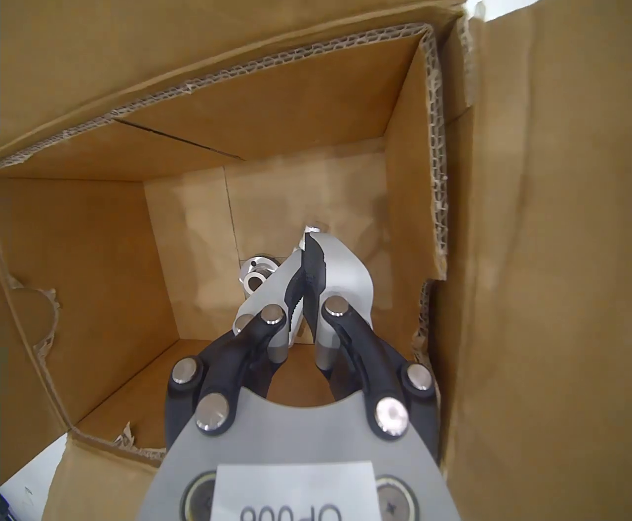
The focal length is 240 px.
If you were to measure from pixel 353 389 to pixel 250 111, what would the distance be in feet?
0.50

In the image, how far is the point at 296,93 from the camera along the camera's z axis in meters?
0.12

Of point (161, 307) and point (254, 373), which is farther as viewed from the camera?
point (161, 307)

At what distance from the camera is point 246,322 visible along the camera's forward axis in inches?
3.52

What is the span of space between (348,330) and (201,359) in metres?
0.05

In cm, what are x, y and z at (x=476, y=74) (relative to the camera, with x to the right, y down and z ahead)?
(5.9, -6.2, 7.5)

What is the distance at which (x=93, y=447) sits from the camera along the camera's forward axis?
0.583 feet

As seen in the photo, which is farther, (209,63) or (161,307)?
(161,307)

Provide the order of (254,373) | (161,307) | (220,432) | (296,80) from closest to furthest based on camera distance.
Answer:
(220,432) < (254,373) < (296,80) < (161,307)

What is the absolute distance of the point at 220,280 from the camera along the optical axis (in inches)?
11.95

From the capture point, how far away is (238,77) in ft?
0.35

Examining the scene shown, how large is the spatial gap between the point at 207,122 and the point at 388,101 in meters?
0.12

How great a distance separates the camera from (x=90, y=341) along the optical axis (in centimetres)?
22.2

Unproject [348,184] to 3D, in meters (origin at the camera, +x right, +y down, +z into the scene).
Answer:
(0.043, -0.071, 0.239)

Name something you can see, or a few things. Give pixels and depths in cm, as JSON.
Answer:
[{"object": "brown cardboard box", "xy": [74, 256], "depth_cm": 21.6}]

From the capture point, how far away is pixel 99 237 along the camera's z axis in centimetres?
24.1

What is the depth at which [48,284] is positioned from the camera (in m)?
0.19

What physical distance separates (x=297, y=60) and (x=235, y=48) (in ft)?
0.09
